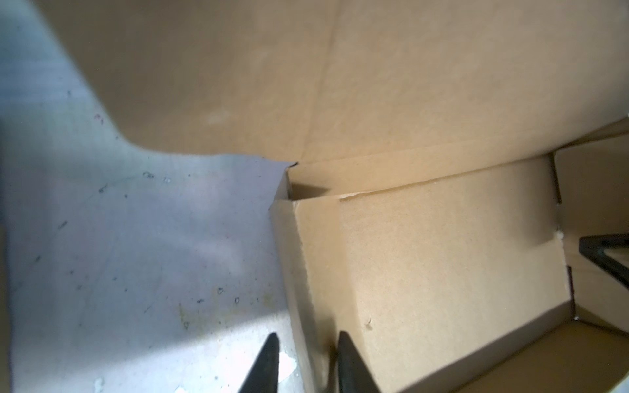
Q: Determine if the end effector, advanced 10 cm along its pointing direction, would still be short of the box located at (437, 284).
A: No.
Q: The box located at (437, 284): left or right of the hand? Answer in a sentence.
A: To center on the box located at (437, 284), the arm must translate right.
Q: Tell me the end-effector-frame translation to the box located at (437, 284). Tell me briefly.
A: It's 9.7 cm right, 2.6 cm down and 5.9 cm forward.
